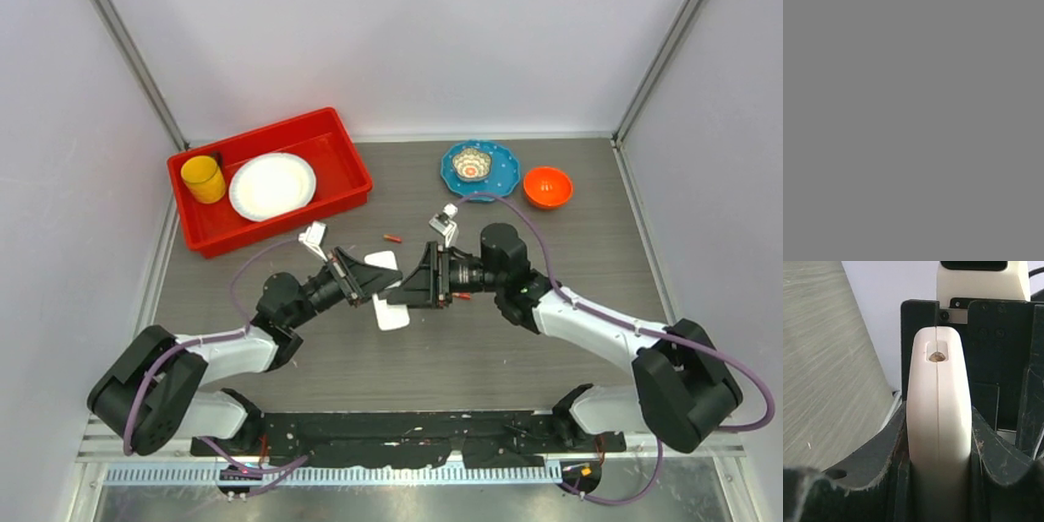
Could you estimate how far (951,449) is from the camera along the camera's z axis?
0.271ft

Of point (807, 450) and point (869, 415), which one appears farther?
point (869, 415)

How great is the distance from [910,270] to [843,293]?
0.15 metres

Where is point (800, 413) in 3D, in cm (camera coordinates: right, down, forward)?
(-13.5, 2.6, 41.9)

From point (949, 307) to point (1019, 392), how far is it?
6.6cm

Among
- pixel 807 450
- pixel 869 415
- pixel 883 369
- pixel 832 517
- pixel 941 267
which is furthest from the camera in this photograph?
pixel 883 369

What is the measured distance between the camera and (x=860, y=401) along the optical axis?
59.7 cm

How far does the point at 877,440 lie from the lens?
0.11 meters

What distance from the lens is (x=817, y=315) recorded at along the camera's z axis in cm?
52.3

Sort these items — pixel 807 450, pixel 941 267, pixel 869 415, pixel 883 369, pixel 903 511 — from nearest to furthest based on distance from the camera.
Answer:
pixel 903 511
pixel 941 267
pixel 807 450
pixel 869 415
pixel 883 369

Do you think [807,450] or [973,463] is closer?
[973,463]

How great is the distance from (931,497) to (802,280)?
0.49 meters

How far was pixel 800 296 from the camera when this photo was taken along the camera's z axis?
48.9cm

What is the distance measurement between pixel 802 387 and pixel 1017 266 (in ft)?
1.08

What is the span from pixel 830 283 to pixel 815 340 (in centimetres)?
15.5

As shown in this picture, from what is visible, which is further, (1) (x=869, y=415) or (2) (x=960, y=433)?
(1) (x=869, y=415)

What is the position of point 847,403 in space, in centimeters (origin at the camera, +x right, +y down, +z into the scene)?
(-10.4, 1.8, 54.4)

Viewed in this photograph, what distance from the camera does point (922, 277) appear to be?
704mm

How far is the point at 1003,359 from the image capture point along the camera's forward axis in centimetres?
18.8

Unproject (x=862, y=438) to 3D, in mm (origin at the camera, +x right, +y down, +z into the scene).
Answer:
(-83, 76, 567)

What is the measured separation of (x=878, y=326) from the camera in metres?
0.75

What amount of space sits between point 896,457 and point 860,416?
49.1 centimetres

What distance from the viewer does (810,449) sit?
1.376 feet
